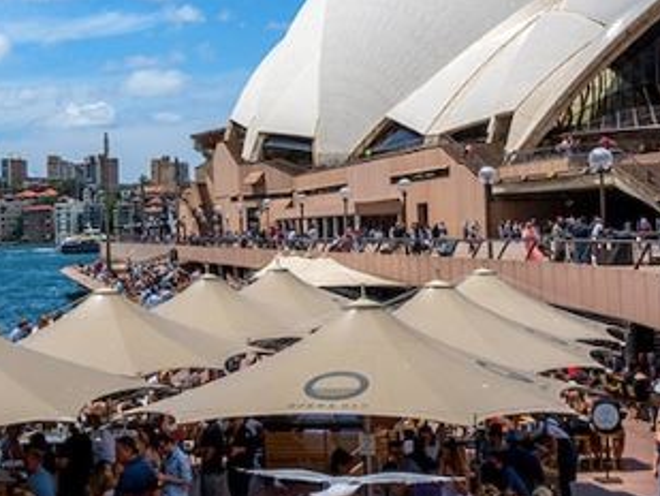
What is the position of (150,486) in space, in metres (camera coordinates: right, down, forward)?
(-1.22, 1.62, 8.32)

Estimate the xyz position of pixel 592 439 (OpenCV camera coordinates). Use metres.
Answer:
(3.20, 2.33, 15.44)

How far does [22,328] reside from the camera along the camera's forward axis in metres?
21.9

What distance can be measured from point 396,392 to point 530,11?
47.6 metres

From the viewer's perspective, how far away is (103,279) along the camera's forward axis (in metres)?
57.6

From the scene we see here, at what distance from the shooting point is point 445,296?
12928 mm

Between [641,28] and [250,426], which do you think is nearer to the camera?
[250,426]

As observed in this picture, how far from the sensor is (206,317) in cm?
1485

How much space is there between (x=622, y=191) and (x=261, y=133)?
38.5m

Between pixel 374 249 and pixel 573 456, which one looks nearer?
pixel 573 456

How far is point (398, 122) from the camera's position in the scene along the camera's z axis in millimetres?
56569

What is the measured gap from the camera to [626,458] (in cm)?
1632

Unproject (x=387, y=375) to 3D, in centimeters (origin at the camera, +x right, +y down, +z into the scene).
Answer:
(40, 90, 883)

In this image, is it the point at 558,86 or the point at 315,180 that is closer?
the point at 558,86

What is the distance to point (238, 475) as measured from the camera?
11176 millimetres

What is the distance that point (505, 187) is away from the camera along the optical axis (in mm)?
41503

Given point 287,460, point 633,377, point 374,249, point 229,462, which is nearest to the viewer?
point 229,462

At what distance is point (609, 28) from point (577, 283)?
24.5 m

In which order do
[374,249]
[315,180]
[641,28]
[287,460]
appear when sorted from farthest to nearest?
[315,180] > [641,28] > [374,249] > [287,460]

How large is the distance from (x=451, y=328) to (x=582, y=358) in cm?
142

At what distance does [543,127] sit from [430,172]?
4.52 m

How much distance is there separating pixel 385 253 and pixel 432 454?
2311 centimetres

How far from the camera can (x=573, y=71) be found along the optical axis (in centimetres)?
4432
